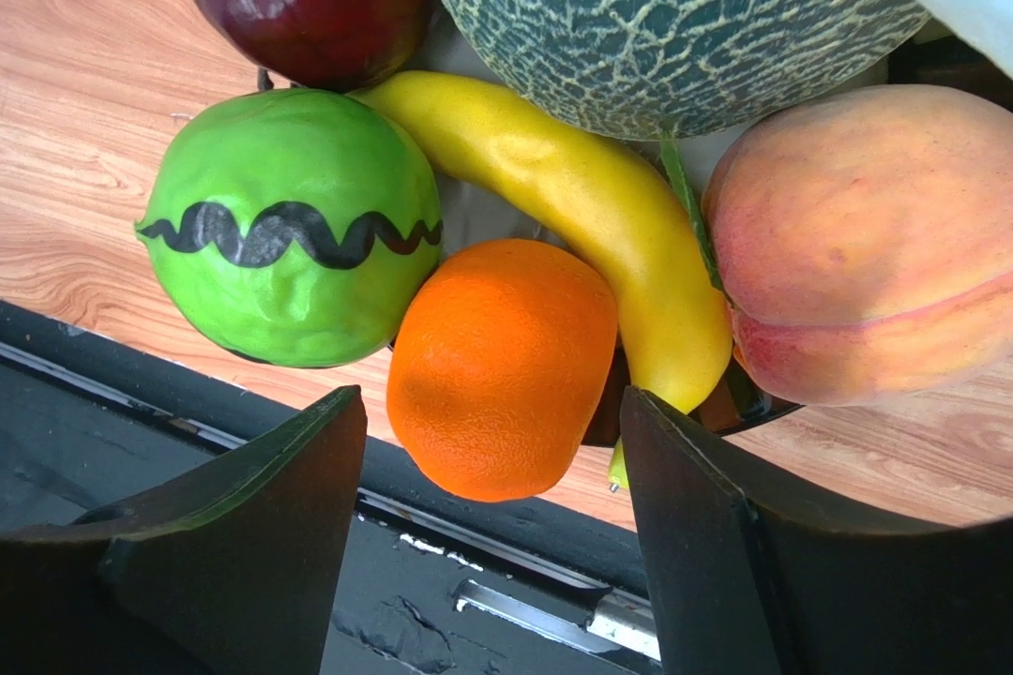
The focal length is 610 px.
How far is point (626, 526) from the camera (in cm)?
23.6
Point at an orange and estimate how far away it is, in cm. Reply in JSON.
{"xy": [501, 368], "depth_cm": 14.2}
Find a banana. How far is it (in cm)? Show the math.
Location: (591, 198)
Edges: (447, 74), (727, 362)
Span in pixels = sqrt((727 - 447)**2 + (362 - 74)**2) = 402 px
True span ~ 11.9 cm
Depth = focal length * true span / span in pixels = 610 * 11.9 / 402 = 18.1 cm
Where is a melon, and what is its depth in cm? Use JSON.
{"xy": [689, 43], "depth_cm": 10.2}
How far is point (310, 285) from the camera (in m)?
0.148
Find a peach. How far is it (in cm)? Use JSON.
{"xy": [900, 240], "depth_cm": 11.2}
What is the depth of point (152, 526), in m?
0.070
